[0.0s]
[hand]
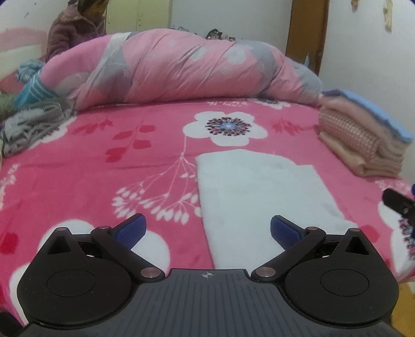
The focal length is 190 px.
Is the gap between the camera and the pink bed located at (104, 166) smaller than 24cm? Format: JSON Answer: {"result": false}
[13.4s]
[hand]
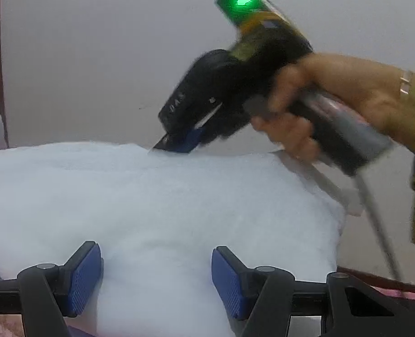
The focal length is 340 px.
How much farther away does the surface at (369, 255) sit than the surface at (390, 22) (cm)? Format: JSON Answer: {"result_cm": 24.8}
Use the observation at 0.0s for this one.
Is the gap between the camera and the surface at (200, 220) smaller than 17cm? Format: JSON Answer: {"result": false}
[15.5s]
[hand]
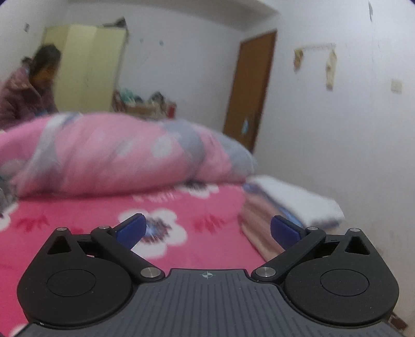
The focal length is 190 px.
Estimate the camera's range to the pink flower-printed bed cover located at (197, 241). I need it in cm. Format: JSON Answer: {"result_cm": 55.7}
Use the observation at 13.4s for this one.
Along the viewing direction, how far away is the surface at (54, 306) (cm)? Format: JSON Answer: {"result_cm": 7.5}
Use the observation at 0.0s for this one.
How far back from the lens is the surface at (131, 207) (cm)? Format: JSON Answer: {"result_cm": 27.3}
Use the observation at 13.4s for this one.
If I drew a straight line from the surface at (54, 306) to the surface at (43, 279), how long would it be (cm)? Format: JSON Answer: {"result_cm": 1.7}
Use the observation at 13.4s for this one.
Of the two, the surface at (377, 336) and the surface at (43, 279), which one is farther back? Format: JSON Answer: {"result": "surface at (43, 279)"}
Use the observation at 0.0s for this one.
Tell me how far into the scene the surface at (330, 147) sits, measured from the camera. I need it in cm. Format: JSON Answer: {"result_cm": 52.0}
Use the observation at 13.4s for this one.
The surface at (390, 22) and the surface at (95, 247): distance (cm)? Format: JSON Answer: {"result_cm": 101.4}
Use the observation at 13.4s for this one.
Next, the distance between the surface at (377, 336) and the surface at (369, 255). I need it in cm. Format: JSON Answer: {"result_cm": 116.6}
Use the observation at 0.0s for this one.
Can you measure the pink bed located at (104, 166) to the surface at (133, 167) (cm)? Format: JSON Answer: {"result_cm": 6.5}
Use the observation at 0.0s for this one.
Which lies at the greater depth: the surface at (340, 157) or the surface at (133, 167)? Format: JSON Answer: {"result": "surface at (340, 157)"}
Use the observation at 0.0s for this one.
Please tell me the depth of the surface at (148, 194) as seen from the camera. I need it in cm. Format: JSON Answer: {"result_cm": 30.0}
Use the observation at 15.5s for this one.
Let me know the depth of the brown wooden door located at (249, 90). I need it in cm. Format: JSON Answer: {"result_cm": 225.0}
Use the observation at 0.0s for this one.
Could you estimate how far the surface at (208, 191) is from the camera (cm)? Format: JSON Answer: {"result_cm": 29.9}
